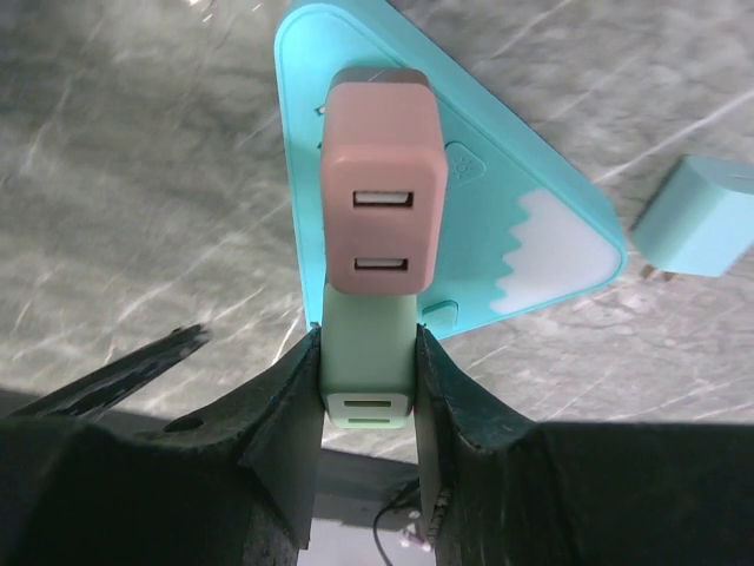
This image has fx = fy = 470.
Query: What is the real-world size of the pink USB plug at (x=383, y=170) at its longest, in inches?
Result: 2 in
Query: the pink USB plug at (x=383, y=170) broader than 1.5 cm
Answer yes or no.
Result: yes
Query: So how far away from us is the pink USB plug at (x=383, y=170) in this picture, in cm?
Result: 9 cm
